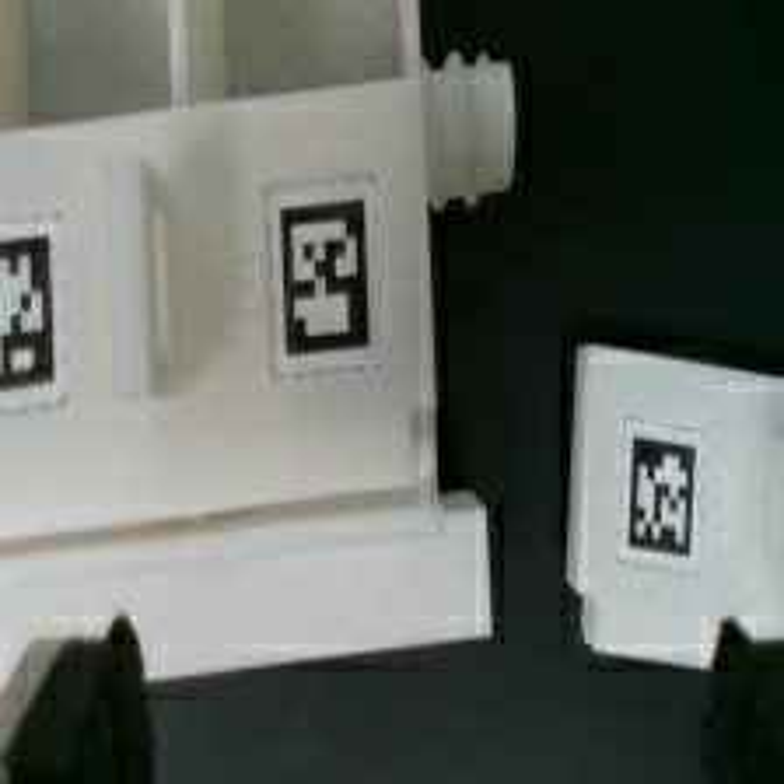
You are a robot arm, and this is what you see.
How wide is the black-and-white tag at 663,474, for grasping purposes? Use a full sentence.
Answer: From the image, the width of the black-and-white tag at 663,474 is estimated at 2.4 cm.
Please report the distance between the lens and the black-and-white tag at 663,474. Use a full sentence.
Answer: The black-and-white tag at 663,474 is at a depth of 17.5 cm.
